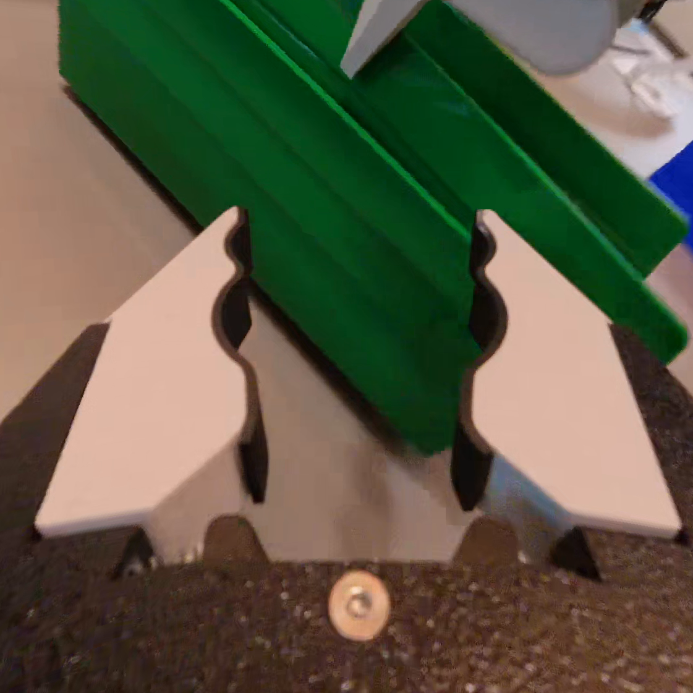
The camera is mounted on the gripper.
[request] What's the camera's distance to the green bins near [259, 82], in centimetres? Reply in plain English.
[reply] The z-distance from the camera to the green bins near [259, 82] is 16.8 cm.
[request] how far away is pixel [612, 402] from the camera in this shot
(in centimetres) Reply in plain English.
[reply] The camera's distance to pixel [612, 402] comes out to 7.8 cm.
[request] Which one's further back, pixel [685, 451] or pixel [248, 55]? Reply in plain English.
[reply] Between pixel [685, 451] and pixel [248, 55], the one lying at greater depth is pixel [248, 55].
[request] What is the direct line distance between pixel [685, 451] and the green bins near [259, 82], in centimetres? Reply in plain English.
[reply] From pixel [685, 451] to the green bins near [259, 82] it is 16.7 cm.
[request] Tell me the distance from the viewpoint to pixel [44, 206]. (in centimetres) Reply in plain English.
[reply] By my estimate, pixel [44, 206] is 21.6 cm from the camera.
